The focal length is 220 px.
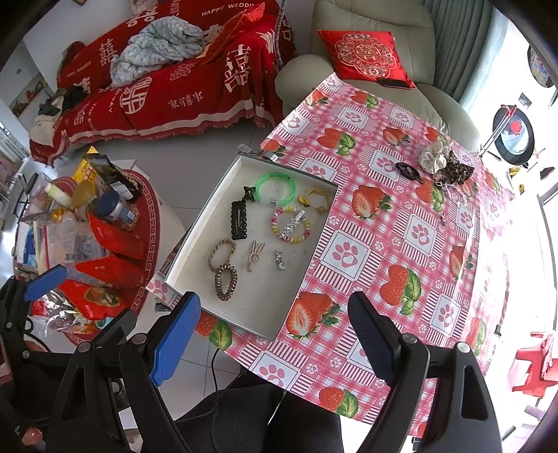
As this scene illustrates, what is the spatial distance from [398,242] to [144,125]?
4.852ft

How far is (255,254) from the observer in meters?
0.36

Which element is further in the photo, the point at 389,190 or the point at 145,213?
the point at 145,213

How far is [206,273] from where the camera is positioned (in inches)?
14.27

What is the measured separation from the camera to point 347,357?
0.991 ft

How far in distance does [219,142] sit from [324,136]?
904 millimetres

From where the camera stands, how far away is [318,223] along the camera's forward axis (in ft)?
1.25

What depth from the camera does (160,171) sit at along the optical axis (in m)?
1.16

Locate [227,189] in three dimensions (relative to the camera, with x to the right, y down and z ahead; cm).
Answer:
(-9.2, -9.8, 42.1)

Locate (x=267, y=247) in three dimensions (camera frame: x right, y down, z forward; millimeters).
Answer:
(-10, 17, 372)

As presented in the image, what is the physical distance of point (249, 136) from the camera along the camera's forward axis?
3.869ft

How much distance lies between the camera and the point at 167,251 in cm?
66.1

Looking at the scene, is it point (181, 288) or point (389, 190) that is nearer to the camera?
point (181, 288)

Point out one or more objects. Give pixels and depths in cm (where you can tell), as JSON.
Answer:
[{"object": "bangle", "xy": [276, 190]}, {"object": "beaded bracelet", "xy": [290, 225]}, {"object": "flat clip", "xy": [239, 220], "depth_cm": 38.5}]

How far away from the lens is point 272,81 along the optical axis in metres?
0.80

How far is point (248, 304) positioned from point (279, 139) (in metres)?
0.37

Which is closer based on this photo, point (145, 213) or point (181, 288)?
point (181, 288)

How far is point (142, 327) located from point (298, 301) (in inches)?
22.31
